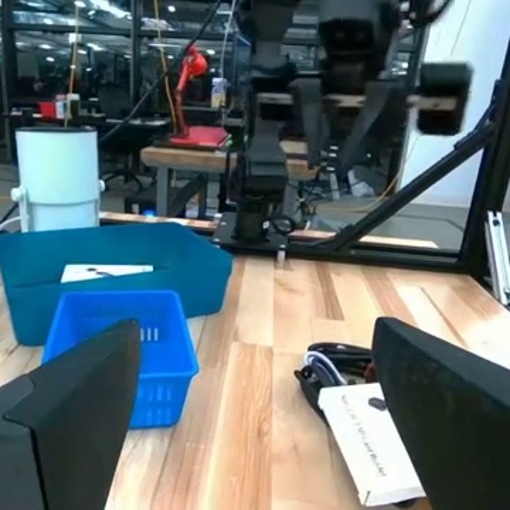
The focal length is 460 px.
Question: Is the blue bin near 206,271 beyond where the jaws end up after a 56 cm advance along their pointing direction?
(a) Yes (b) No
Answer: (b)

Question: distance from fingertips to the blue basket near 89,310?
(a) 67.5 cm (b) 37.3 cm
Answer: (b)

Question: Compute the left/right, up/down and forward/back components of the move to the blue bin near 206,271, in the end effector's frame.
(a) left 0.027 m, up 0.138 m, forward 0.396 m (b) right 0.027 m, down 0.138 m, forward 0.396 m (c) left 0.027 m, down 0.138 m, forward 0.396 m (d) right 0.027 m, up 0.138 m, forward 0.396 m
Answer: (c)

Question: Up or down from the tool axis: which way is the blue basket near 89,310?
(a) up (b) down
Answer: (b)

